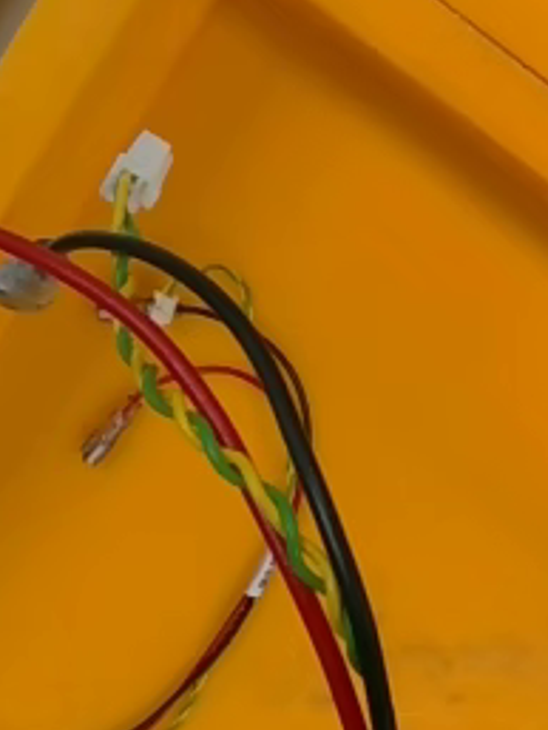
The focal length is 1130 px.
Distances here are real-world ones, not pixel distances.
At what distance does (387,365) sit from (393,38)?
0.107 m

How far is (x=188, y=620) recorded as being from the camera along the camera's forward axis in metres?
0.334

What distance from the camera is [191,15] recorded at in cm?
28.6

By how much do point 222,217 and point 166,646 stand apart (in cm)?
12.9

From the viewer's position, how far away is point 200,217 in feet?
0.994

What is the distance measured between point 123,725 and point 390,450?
0.395 ft

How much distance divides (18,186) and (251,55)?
0.081 meters

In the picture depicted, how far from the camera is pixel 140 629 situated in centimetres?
33.6

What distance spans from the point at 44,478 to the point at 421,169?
0.450ft

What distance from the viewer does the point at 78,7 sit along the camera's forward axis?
0.229 meters

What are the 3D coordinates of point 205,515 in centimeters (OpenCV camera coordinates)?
(-1.9, 4.3, 32.5)

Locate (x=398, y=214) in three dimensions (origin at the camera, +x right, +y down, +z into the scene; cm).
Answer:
(3.3, -4.0, 29.7)

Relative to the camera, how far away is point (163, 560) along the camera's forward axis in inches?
12.98

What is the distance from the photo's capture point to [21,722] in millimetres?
349

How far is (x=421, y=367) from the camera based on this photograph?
0.307 meters

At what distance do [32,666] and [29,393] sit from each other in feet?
0.280

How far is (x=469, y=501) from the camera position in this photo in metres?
0.316

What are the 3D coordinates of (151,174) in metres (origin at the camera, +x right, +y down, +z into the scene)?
(-0.031, -0.049, 0.296)
